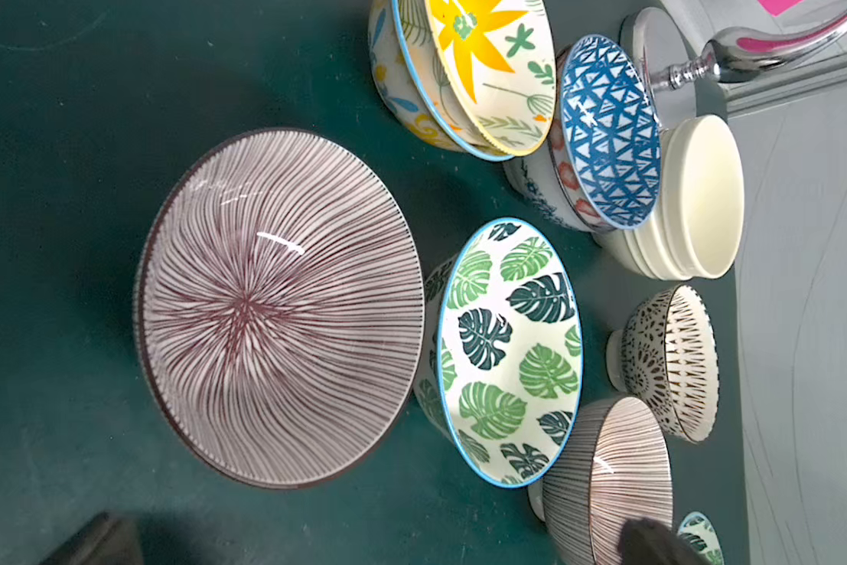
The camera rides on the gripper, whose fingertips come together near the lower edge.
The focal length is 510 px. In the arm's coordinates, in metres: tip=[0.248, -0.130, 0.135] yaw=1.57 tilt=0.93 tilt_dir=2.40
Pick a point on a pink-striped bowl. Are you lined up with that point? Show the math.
Pink-striped bowl: pixel (276, 302)
Where the gripper would land if lowered straight down: (215, 478)
Gap right in the image ≈ 0.043 m
Gap up in the image ≈ 0.052 m
Image right, in the arm's axes = (cos(yaw), sin(yaw)) = (cos(1.57), sin(1.57)) = (0.001, 1.000)
Image up, in the arm's axes = (-sin(yaw), cos(yaw)) = (-1.000, 0.001)
Move = gap right × image right + gap up × image up = 0.043 × (0.001, 1.000) + 0.052 × (-1.000, 0.001) = (-0.052, 0.043) m
New position = tip + move = (0.248, -0.130) + (-0.052, 0.043) = (0.196, -0.087) m
Distance to move = √((-0.052)² + 0.043²) = 0.067 m
Lined up (within 0.02 m)? 0.067 ≥ 0.02, so no
